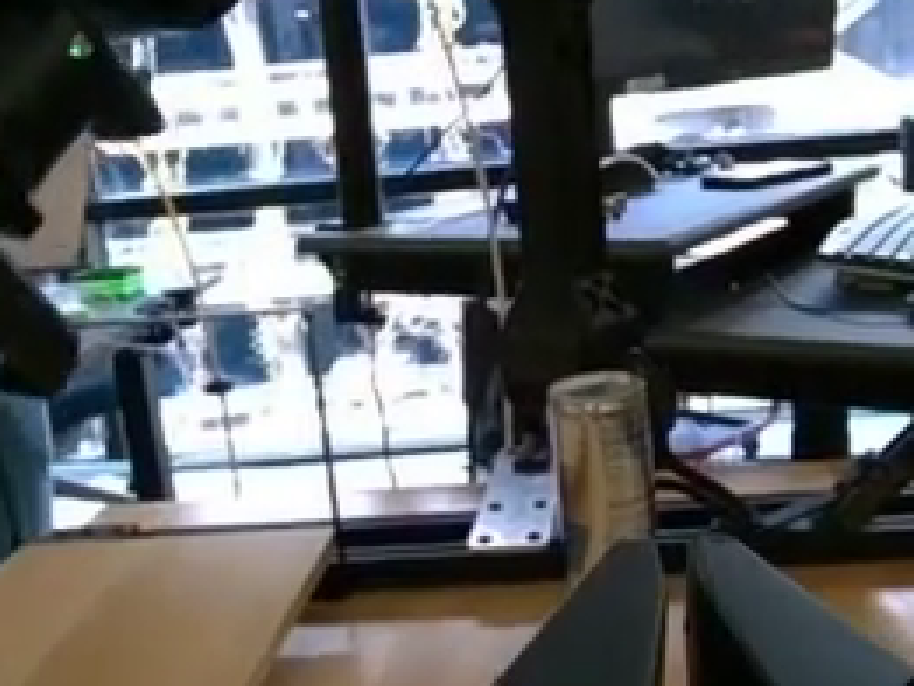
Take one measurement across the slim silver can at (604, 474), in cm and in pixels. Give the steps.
True size ~ 5.5 cm
Endpoints: (559, 480), (653, 469)
Size in pixels = sqrt((653 - 559)**2 + (480 - 469)**2) = 95 px
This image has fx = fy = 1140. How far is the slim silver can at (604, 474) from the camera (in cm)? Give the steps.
Distance = focal length * true size / size in pixels = 1140 * 5.5 / 95 = 66.0 cm
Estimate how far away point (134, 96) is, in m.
0.407
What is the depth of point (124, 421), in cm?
225.2
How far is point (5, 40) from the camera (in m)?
0.366
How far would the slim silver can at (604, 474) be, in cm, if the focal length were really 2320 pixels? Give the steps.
Distance = focal length * true size / size in pixels = 2320 * 5.5 / 95 = 134.3 cm
